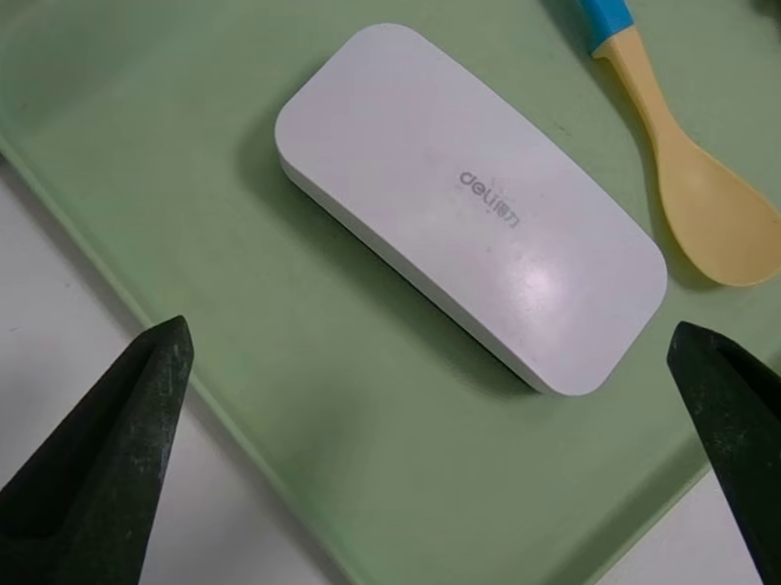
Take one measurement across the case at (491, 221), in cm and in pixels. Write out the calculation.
Physical span ≈ 12.9 cm
Endpoints: (317, 71), (632, 342)
Apparent span = √((632 − 317)² + (342 − 71)²) = 416 px
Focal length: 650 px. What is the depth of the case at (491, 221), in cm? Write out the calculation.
Depth = focal length × physical span ÷ apparent span = 650 × 12.9 ÷ 416 = 20.2 cm
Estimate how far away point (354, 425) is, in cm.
21.0
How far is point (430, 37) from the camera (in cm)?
22.9
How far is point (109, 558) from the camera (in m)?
0.082
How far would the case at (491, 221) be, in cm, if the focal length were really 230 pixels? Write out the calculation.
Depth = focal length × physical span ÷ apparent span = 230 × 12.9 ÷ 416 = 7.1 cm
